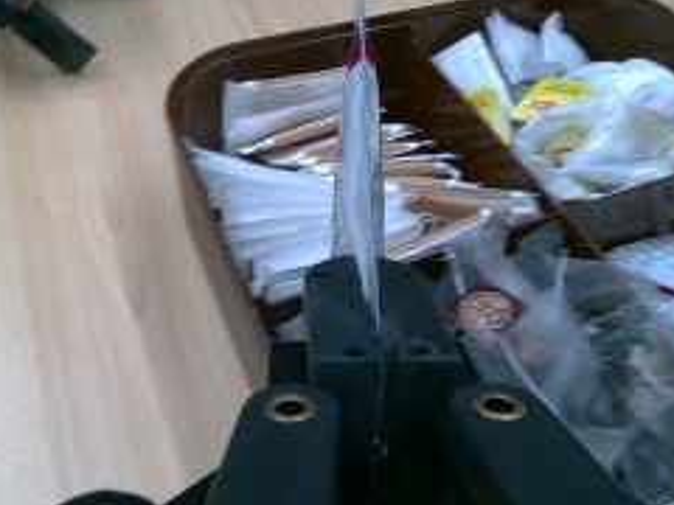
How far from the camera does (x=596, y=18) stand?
330mm

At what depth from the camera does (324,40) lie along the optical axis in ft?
0.920

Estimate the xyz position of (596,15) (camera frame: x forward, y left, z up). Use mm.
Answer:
(330, -137, 125)

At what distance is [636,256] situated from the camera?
0.840 ft

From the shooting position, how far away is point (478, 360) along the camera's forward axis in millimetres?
187

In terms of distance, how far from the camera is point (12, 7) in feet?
1.007

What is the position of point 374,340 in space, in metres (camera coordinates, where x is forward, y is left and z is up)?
(0.084, -0.005, -0.012)

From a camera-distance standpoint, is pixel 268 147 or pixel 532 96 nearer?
pixel 268 147

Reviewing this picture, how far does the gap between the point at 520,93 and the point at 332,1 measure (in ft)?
0.552

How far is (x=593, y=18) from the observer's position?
1.086 ft

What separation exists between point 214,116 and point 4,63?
166 mm

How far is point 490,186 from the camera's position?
25.8cm

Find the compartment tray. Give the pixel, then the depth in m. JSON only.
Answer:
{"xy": [276, 60], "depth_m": 0.274}

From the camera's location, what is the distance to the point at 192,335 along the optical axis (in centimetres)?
24.7

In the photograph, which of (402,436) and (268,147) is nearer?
(402,436)

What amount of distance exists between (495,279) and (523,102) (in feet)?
0.402

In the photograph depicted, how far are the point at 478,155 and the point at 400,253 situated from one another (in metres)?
0.075

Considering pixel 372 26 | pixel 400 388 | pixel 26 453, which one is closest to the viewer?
pixel 400 388
